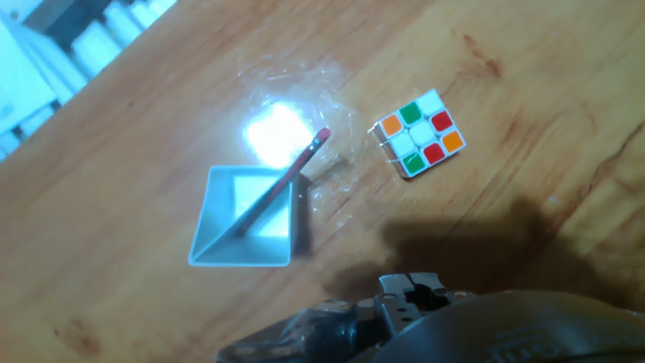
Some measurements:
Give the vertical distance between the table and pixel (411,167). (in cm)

6 cm

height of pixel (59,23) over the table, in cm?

3 cm

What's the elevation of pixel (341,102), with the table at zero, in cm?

0 cm

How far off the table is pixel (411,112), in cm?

6 cm

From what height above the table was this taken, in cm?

44 cm

